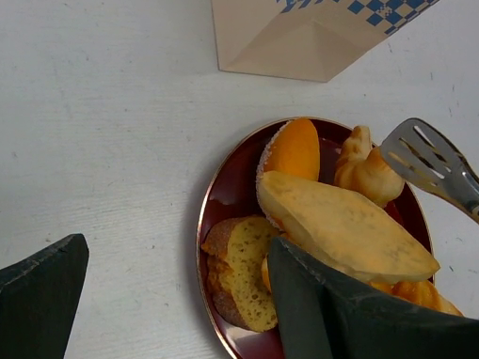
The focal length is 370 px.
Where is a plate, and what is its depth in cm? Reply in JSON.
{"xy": [230, 198], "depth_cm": 38.0}
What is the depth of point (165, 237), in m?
0.36
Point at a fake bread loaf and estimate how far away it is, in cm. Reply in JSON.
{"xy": [332, 222], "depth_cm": 30.2}
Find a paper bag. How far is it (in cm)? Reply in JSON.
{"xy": [293, 25], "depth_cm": 35.2}
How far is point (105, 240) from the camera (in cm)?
33.7
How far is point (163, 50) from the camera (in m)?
0.39
